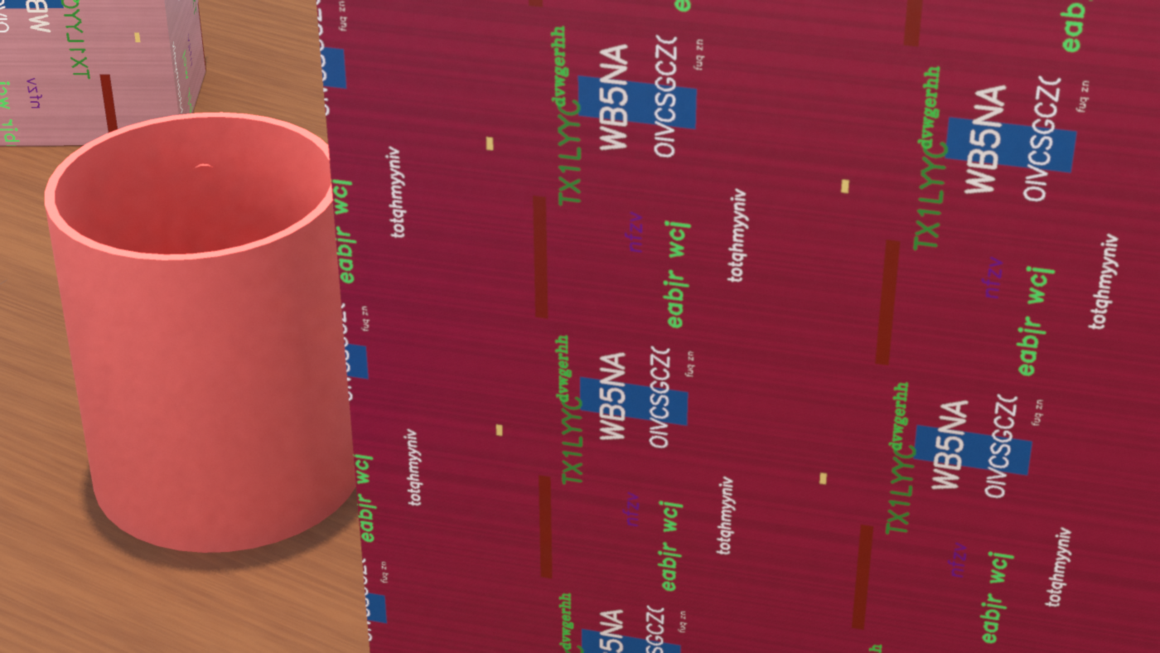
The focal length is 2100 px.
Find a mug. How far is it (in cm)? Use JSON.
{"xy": [208, 333], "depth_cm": 63.5}
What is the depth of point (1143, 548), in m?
0.484
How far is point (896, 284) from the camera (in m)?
0.462
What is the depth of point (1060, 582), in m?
0.495
